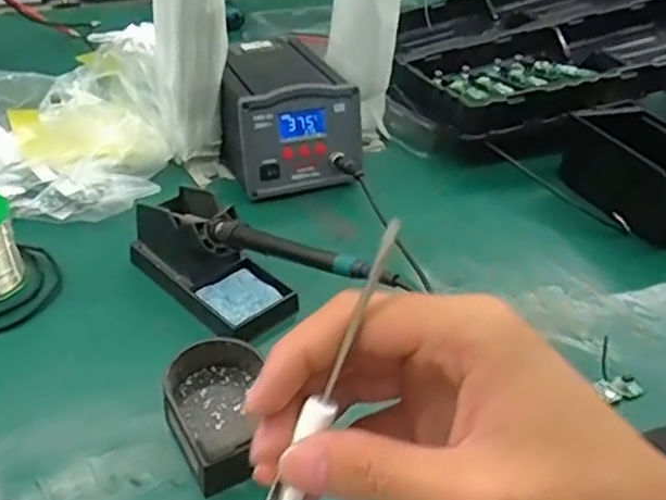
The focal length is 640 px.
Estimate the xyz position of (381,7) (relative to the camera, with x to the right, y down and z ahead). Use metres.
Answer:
(0.052, -0.262, 0.700)

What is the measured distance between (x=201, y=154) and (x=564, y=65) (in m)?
0.492

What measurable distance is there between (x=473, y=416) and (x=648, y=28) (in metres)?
1.037

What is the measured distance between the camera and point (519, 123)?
77.3 centimetres

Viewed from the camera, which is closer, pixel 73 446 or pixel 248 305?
pixel 73 446

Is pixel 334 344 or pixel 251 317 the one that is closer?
pixel 334 344

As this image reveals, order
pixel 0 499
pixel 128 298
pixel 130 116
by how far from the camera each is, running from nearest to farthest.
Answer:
pixel 0 499
pixel 128 298
pixel 130 116

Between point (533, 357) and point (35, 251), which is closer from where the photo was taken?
point (533, 357)

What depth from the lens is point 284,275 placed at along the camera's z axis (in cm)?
53.8

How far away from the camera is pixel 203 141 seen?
0.698m

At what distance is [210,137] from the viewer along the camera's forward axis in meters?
0.699

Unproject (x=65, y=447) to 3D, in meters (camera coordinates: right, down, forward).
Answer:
(-0.175, 0.129, 0.414)

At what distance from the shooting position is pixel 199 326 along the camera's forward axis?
496 millimetres

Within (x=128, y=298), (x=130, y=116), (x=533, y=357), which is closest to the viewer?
(x=533, y=357)

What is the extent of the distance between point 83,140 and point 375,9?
0.344 metres

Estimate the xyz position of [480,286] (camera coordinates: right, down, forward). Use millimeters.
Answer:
(131, 32, 579)

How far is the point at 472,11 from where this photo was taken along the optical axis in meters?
1.038

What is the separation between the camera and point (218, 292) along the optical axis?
20.95 inches

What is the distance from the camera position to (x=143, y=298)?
0.536 m

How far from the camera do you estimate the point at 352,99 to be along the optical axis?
0.666m

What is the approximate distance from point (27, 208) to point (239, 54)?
0.956ft

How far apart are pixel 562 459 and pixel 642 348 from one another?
39.8 cm

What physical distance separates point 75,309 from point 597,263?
1.559 ft
